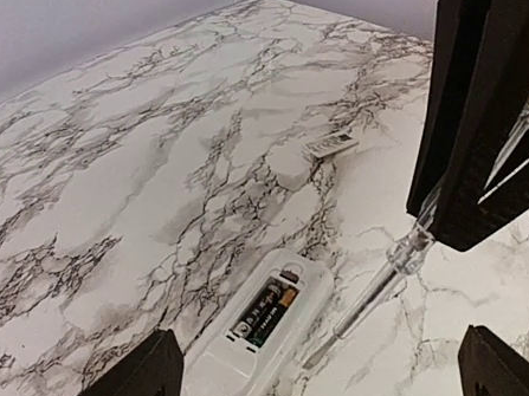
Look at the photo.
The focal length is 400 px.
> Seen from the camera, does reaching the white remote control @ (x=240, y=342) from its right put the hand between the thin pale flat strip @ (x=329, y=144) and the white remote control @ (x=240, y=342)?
Yes
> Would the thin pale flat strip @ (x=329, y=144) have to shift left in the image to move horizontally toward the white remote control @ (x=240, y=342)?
Yes
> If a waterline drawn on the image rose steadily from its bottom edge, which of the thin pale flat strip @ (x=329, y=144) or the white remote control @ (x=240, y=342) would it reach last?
The thin pale flat strip
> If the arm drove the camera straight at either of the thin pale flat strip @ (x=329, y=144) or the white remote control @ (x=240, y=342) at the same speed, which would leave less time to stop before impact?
The white remote control
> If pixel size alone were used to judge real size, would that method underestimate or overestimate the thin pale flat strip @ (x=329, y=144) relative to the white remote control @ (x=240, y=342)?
Underestimate
